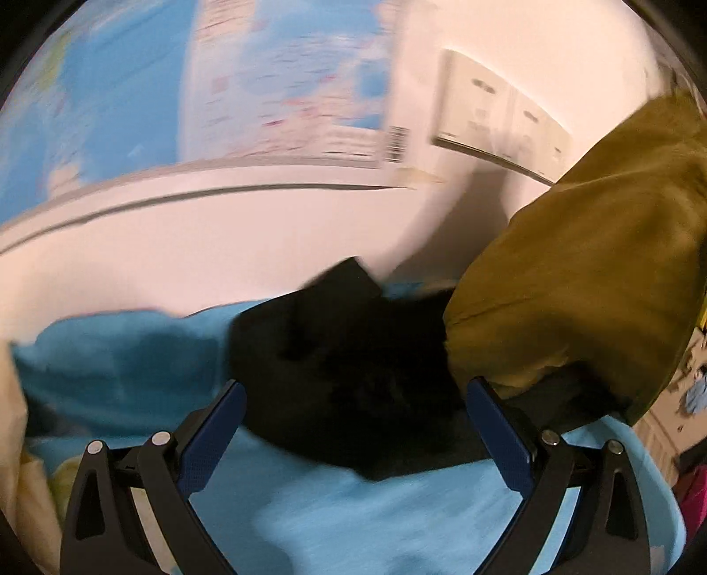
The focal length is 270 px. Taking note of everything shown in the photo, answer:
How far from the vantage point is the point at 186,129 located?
0.11 m

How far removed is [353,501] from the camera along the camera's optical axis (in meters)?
0.13

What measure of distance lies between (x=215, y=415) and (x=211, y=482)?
0.09 m

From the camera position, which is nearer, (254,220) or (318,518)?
(318,518)

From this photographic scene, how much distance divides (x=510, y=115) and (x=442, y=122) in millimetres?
90

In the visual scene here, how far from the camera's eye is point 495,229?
0.877 feet

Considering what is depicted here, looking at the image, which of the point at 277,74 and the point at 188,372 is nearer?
the point at 277,74

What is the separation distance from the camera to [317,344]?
0.17m

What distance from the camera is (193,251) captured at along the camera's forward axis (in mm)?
162

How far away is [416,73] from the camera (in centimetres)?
14.0

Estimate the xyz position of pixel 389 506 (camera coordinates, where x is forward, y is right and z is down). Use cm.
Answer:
(12.8, 2.1, 12.6)

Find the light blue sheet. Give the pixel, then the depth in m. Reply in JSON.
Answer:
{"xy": [309, 508], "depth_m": 0.121}

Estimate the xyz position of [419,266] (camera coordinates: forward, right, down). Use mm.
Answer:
(254, 63, -30)

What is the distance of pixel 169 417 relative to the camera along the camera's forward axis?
0.489 ft

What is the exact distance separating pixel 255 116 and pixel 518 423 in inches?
7.64

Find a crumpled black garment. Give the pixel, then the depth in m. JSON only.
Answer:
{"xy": [345, 362], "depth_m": 0.169}

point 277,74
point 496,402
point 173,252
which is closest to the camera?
point 496,402

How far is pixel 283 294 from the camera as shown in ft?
0.70

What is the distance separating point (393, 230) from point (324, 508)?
0.687 ft
